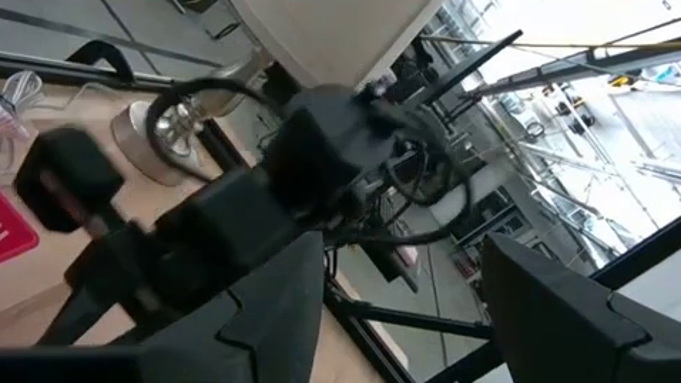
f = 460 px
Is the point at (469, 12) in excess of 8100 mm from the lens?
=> no
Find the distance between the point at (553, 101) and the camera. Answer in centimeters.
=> 459.4 cm
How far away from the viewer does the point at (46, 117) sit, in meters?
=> 0.553 m
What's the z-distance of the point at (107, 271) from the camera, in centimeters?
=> 23.0 cm
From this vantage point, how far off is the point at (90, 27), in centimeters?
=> 262.7 cm
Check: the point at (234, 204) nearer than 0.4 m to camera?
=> yes
